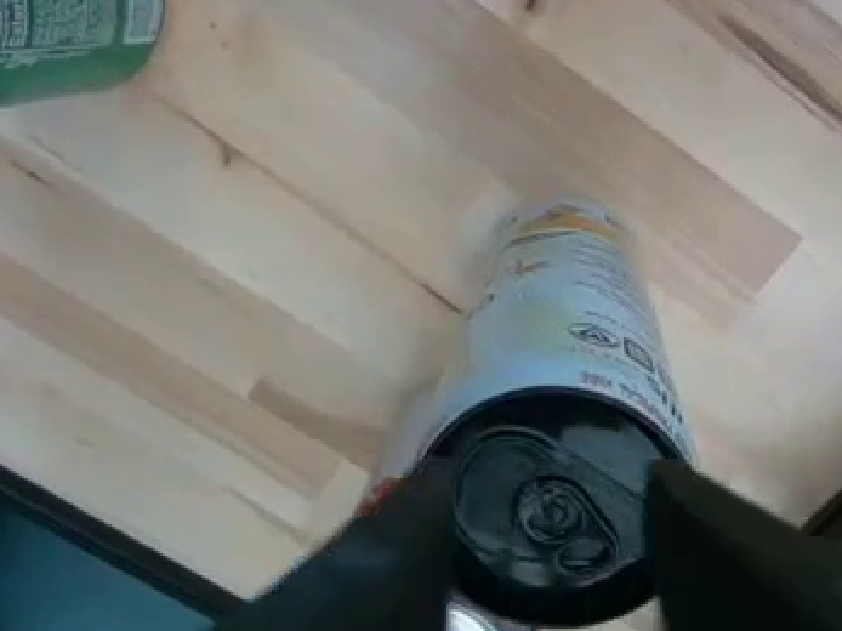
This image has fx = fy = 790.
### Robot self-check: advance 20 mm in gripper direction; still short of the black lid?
Yes

